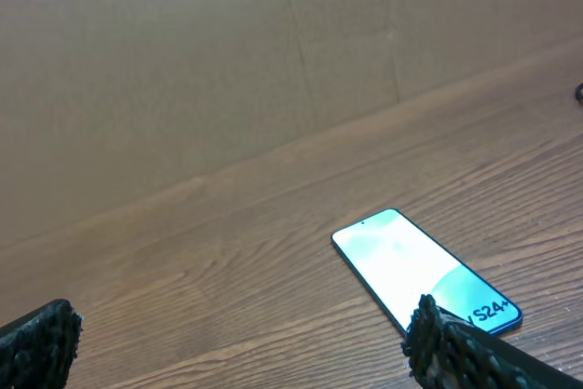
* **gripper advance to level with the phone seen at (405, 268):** 17.0 centimetres
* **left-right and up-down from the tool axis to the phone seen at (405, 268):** 13.3 centimetres right, then 11.5 centimetres down
